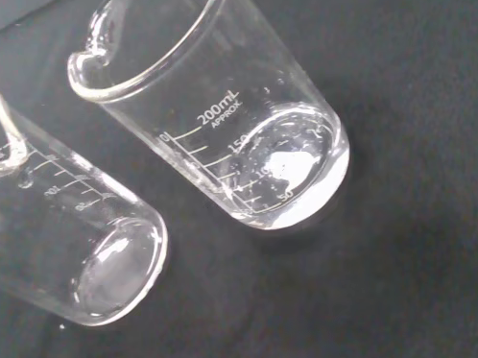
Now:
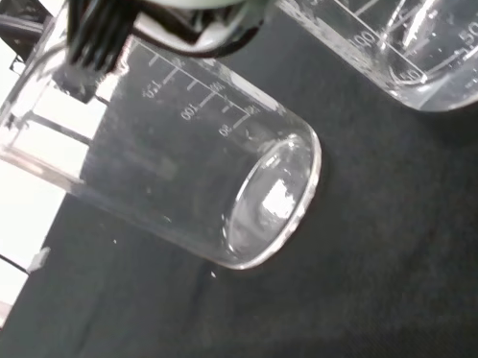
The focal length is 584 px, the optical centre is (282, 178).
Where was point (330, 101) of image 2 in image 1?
[173, 193]
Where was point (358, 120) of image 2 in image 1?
[198, 216]
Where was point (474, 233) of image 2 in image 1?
[279, 319]
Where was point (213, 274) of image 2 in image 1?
[63, 327]
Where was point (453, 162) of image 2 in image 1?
[267, 267]
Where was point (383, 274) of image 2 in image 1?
[216, 340]
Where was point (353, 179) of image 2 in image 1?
[194, 264]
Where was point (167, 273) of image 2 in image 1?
[5, 319]
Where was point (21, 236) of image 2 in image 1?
out of view
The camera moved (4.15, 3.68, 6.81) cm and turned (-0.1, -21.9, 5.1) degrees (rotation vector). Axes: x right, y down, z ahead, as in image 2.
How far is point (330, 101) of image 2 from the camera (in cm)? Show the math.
Same point in image 1: (173, 193)
Lens distortion: small
With the camera's turn undone = (173, 193) rotated by (0.1, 21.9, -5.1) degrees = (400, 192)
Disparity in y = 192 - 101 = 91 px
Pixels from centre = 192 - 178 = 14 px
Depth = (focal length · move down - pixels from centre · move ahead) / disparity = (584 · 3.68 - 14 · 6.81) / 91 = (2149.12 - 95.34) / 91 = 2053.78 / 91 = 22.6 cm
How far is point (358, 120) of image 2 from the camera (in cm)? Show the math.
Same point in image 1: (198, 216)
Lens distortion: small
With the camera's turn undone = (198, 216) rotated by (0.1, 21.9, -5.1) degrees = (428, 213)
Disparity in y = 213 - 120 = 93 px
Pixels from centre = 213 - 178 = 35 px
Depth = (focal length · move down - pixels from centre · move ahead) / disparity = (584 · 3.68 - 35 · 6.81) / 93 = (2149.12 - 238.35) / 93 = 1910.77 / 93 = 20.5 cm
